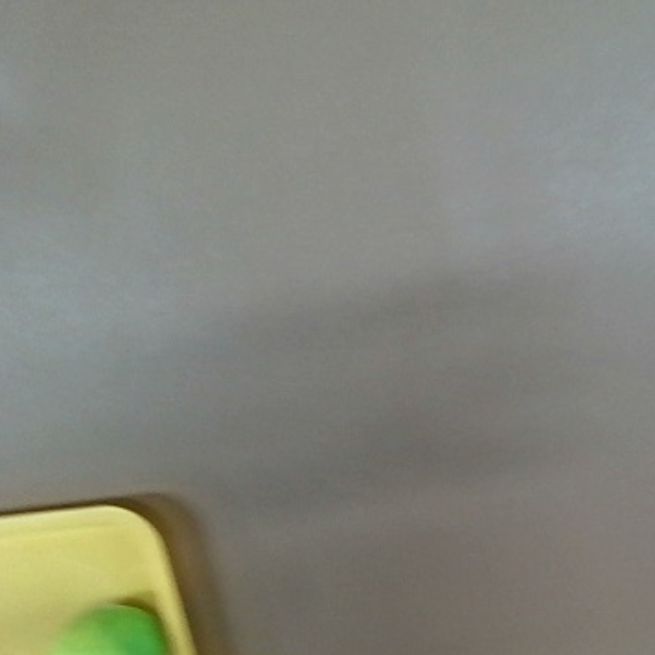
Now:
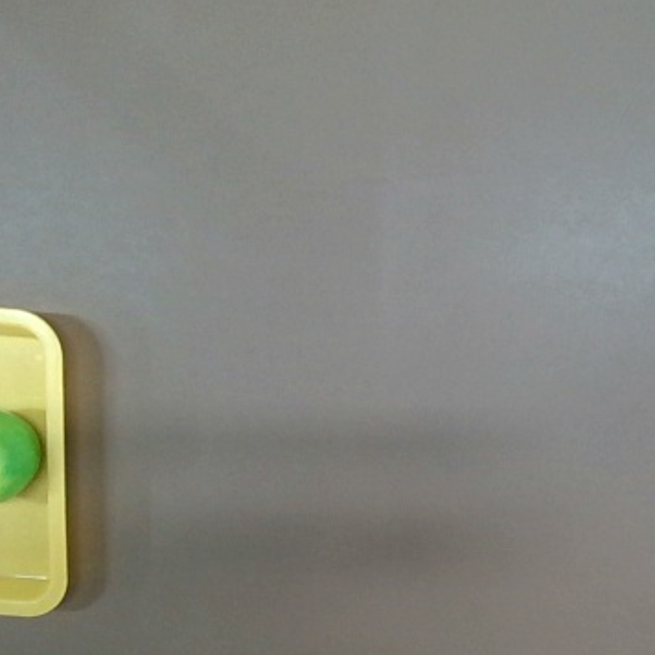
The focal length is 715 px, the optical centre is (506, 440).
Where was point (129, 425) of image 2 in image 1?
[243, 590]
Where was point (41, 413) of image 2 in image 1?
[152, 594]
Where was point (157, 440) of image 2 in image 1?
[275, 599]
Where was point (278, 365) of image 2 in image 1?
[383, 502]
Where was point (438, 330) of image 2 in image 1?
[551, 433]
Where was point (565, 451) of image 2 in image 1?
out of view
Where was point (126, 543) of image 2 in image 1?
out of view
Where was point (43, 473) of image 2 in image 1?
[170, 652]
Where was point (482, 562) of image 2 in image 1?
out of view
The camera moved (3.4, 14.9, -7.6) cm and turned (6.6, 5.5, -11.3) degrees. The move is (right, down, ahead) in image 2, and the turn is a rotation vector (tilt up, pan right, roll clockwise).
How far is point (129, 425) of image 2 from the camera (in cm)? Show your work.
Same point in image 1: (243, 590)
Lens distortion: small
With the camera's turn undone = (243, 590) rotated by (-6.6, -5.5, 11.3) degrees = (119, 620)
Parallax in y = 620 - 425 = 195 px
Pixels from centre = 620 - 440 = 180 px
Depth = (focal length * move down - pixels from centre * move ahead) / parallax = (715 * 14.9 - 180 * (-7.6)) / 195 = (10653.5 - (-1368)) / 195 = 12021.5 / 195 = 61.6 cm
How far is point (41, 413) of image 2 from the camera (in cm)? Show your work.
Same point in image 1: (152, 594)
Lens distortion: small
With the camera's turn undone = (152, 594) rotated by (-6.6, -5.5, 11.3) degrees = (16, 607)
Parallax in y = 607 - 413 = 194 px
Pixels from centre = 607 - 440 = 167 px
Depth = (focal length * move down - pixels from centre * move ahead) / parallax = (715 * 14.9 - 167 * (-7.6)) / 194 = (10653.5 - (-1269.2)) / 194 = 11922.7 / 194 = 61.5 cm
